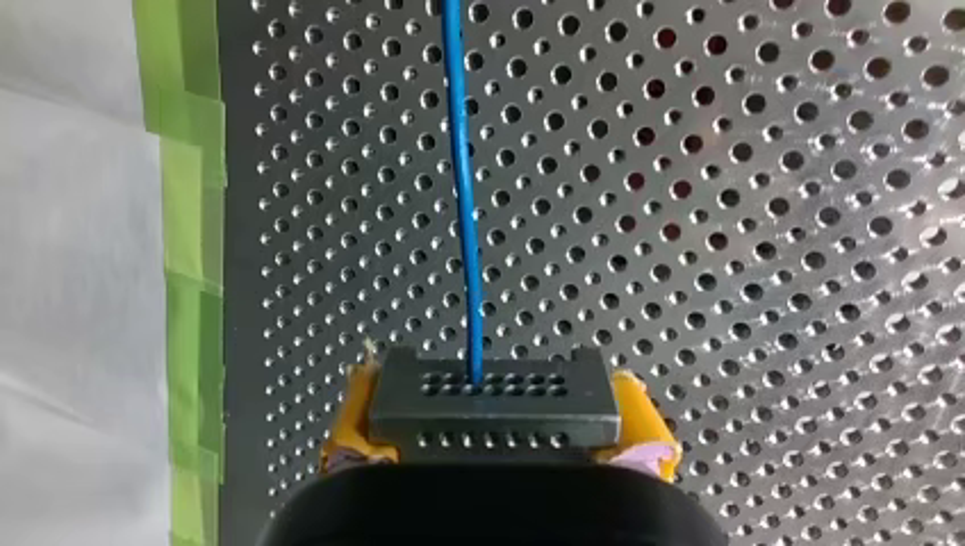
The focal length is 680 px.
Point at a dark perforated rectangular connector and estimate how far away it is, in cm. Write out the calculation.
Pixel: (538, 415)
Opposite edges: (372, 404), (615, 404)
Apparent size = 615 - 372 = 243 px
Actual size ≈ 4.0 cm
Depth = focal length · actual size / apparent size = 680 · 4.0 / 243 = 11.2 cm
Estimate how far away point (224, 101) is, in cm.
35.3
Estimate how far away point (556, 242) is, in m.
0.327
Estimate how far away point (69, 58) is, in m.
0.375
